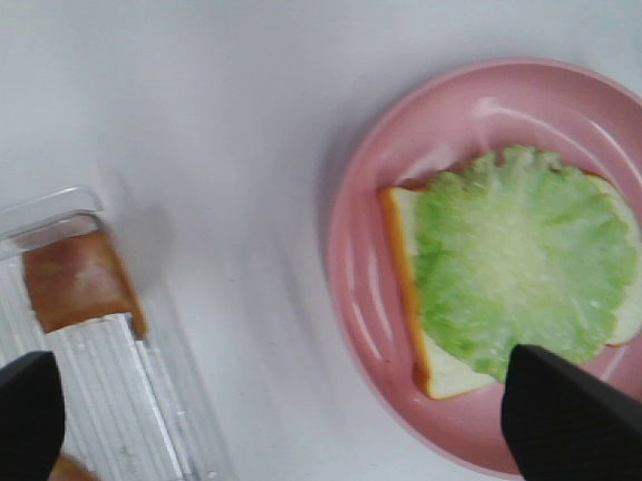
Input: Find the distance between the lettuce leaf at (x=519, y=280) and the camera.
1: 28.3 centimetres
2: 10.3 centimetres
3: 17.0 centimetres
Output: 1
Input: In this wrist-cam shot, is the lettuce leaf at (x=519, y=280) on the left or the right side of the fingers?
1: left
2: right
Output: 2
